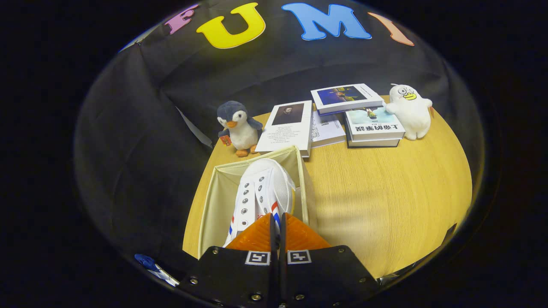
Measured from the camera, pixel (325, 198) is 13 inches away.
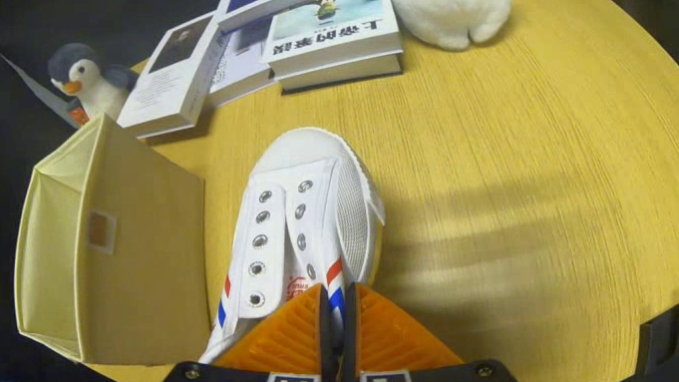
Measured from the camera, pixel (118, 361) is 7 inches away.
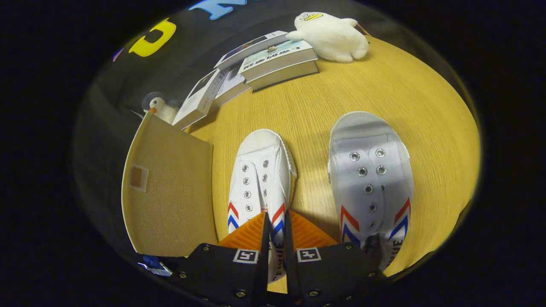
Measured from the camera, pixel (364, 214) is 4 inches away.
